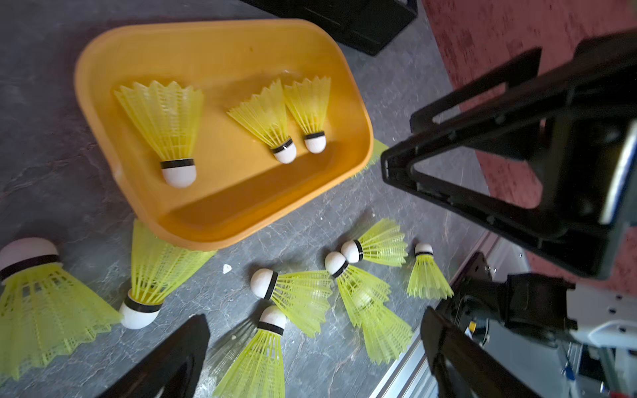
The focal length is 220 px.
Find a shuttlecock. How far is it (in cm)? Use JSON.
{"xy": [162, 109], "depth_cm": 17.4}
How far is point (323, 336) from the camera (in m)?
0.275
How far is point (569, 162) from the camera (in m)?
0.071
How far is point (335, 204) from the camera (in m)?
0.311
